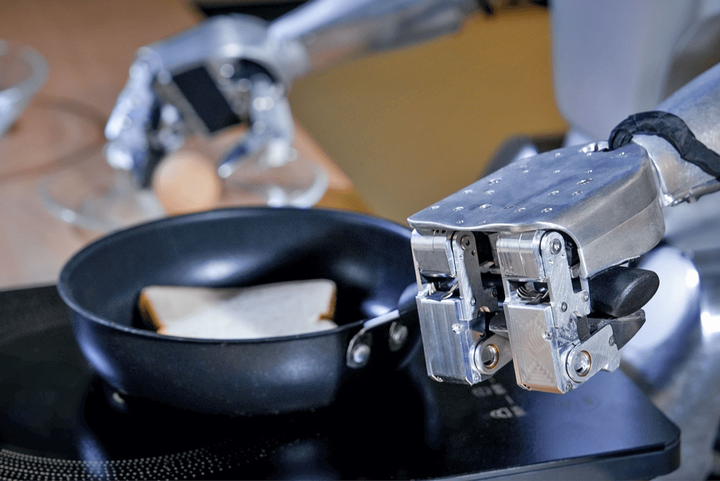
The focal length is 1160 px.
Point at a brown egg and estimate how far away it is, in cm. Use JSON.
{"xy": [186, 183], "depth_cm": 90.9}
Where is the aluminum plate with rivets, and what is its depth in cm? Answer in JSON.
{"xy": [563, 202], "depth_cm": 46.9}
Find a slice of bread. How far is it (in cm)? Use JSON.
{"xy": [240, 309], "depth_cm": 66.5}
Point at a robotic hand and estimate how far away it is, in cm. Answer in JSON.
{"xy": [206, 95], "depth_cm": 94.8}
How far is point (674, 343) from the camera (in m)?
0.69
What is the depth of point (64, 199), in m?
0.98
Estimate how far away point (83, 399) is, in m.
0.62
